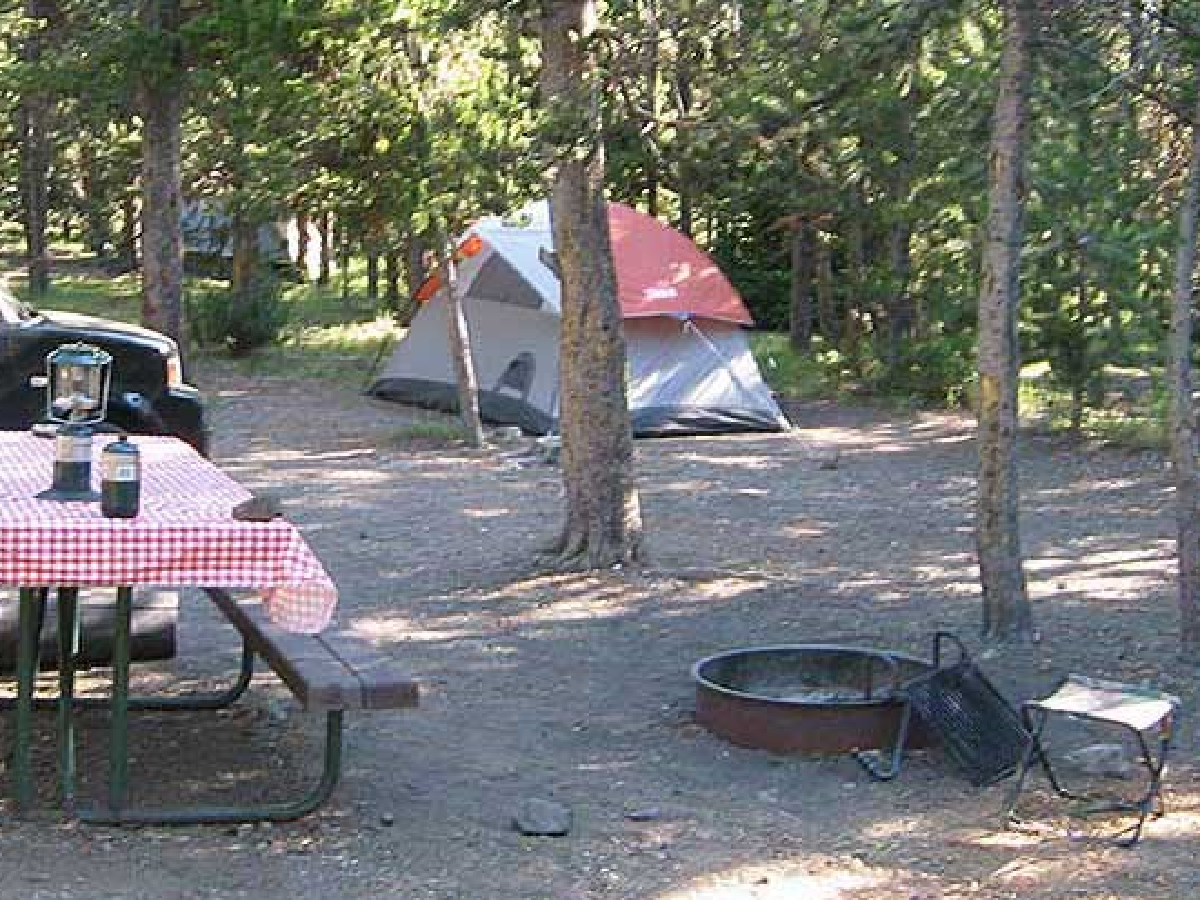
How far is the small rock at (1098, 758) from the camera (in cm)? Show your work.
Endpoints: (1067, 757), (1136, 763)
True size ≈ 20.9 cm
Size in the image = √((1136 - 1067)² + (763 - 757)²) = 69 px
Focal length ≈ 2210 px
Distance from the camera = focal length × true size / size in the image = 2210 × 20.9 / 69 = 669.4 cm
